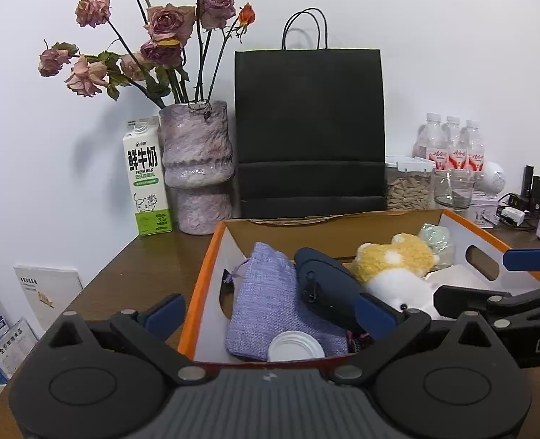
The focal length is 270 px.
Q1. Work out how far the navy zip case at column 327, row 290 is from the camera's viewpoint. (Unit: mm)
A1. 192

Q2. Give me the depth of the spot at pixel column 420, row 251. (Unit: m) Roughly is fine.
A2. 0.27

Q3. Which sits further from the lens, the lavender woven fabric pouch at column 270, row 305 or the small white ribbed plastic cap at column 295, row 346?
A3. lavender woven fabric pouch

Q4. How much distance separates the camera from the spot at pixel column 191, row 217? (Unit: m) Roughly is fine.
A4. 0.48

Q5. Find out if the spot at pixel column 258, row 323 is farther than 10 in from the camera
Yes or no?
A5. no

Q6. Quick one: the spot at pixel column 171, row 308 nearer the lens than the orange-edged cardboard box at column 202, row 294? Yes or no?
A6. yes

